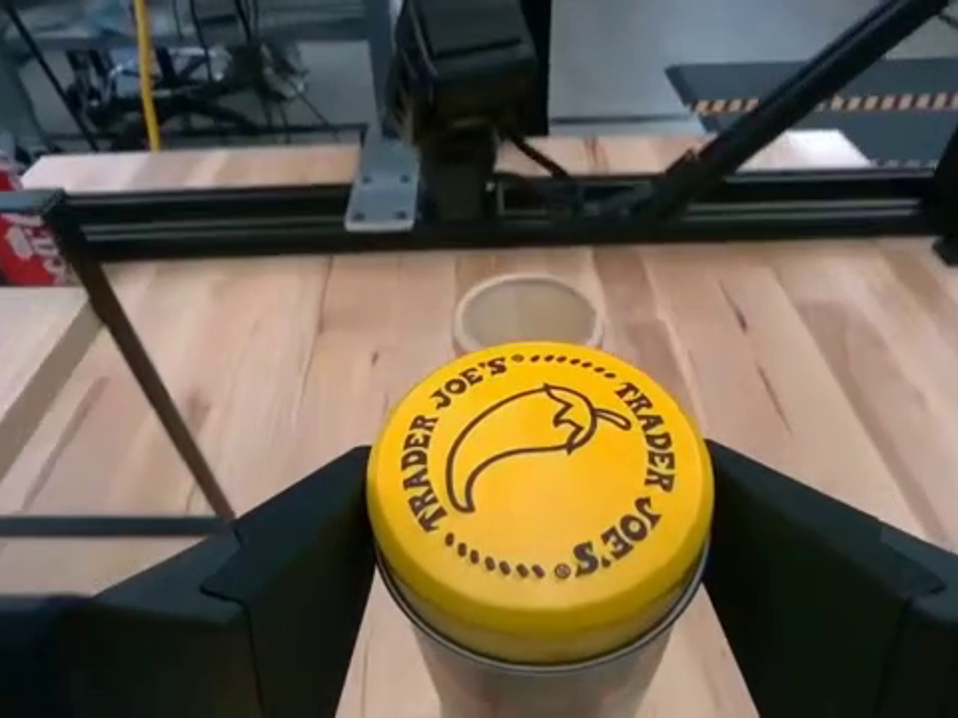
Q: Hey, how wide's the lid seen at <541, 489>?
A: 4.5cm.
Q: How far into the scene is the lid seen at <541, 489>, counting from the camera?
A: 8.4cm.
